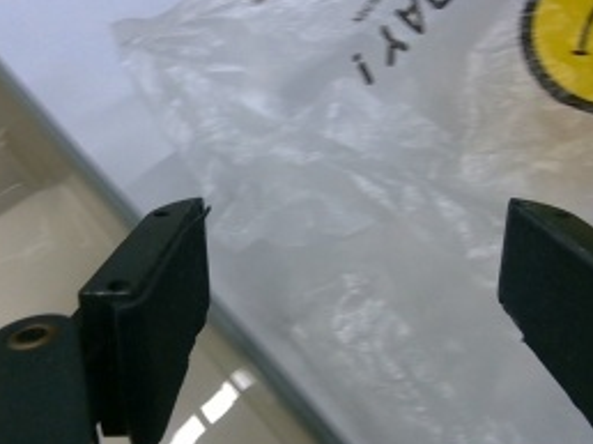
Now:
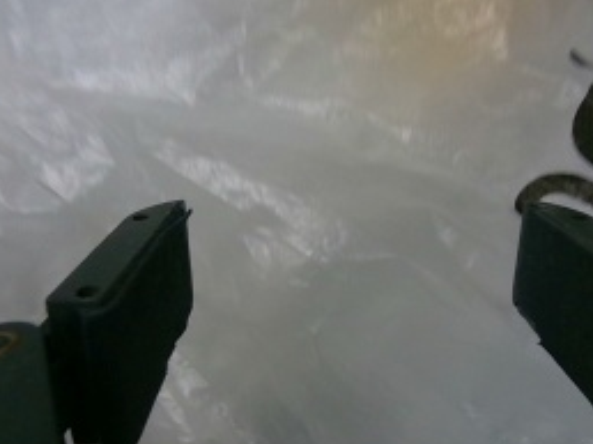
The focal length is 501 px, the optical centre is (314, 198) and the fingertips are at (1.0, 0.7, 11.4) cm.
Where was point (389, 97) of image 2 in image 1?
[568, 195]
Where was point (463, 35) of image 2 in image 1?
out of view
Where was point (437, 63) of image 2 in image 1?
out of view
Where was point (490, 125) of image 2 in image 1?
out of view
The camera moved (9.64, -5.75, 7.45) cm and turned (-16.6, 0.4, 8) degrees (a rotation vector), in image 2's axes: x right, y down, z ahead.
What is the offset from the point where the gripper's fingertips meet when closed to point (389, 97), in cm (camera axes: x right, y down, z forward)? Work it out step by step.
Same point in image 1: (568, 195)
Lens distortion: small
Without the rotation = (568, 195) rotated by (16.6, -0.4, -8) degrees = (564, 8)
Parallax in x = 564 - 389 = 175 px
Pixels from centre = 564 - 314 = 250 px
Depth = (focal length × move right - pixels from centre × move ahead) / parallax = (501 × 9.64 - 250 × 7.45) / 175 = (4829.64 - 1862.5) / 175 = 2967.14 / 175 = 17.0 cm
Right of the camera = (x - centre x) × depth / focal length = (389 - 314) × 17.0 / 501 = 2.5 cm
Down from the camera = (y - centre y) × depth / focal length = (97 - 198) × 17.0 / 501 = -3.4 cm
Offset = (right, down, depth) - fingertips = (2.5, -3.4, 17.0) - (1.0, 0.7, 11.4) = (1.5, -4.1, 5.6) cm
If I closed now, would that point be between the fingertips? no
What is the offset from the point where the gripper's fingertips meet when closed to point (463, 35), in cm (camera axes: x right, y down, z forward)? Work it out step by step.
Same point in image 1: out of view, so can't triangulate
Depth by eye ≈ 17.3 cm
Right of the camera = (x - centre x) × depth / focal length = (463 - 314) × 17.3 / 501 = 5.1 cm
Down from the camera = (y - centre y) × depth / focal length = (35 - 198) × 17.3 / 501 = -5.6 cm
Offset = (right, down, depth) - fingertips = (5.1, -5.6, 17.3) - (1.0, 0.7, 11.4) = (4.1, -6.3, 5.9) cm
If I closed now, would that point be between the fingertips? no
